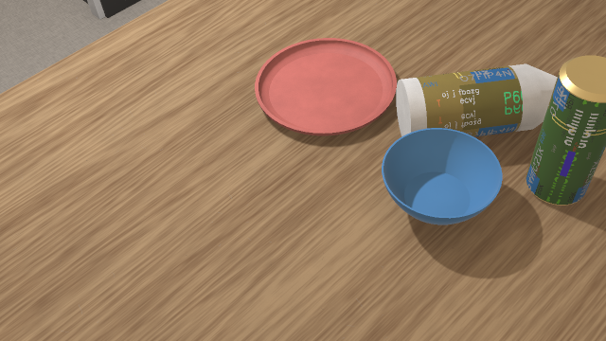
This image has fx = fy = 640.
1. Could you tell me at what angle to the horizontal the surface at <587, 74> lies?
Roughly 0 degrees
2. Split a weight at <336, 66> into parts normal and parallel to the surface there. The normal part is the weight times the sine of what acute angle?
Roughly 90 degrees
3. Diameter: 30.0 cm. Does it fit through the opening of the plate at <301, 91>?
No
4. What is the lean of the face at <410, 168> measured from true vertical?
Roughly 37 degrees
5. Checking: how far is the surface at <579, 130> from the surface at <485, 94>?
Roughly 10.9 cm
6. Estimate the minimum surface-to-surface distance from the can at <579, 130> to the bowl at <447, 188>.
Roughly 3.4 cm
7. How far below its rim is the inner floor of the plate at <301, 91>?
Roughly 1.0 cm
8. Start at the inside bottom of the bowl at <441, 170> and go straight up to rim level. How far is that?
Roughly 3.7 cm
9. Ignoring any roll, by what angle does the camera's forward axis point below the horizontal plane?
Roughly 49 degrees
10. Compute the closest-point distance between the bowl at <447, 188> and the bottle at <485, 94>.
Roughly 0.6 cm
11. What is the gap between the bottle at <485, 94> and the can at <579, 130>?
Roughly 2.8 cm
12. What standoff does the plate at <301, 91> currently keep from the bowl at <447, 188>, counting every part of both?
Roughly 6.3 cm
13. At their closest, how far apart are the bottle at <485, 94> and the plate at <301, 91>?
Roughly 0.8 cm
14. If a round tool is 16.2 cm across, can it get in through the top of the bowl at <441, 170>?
No
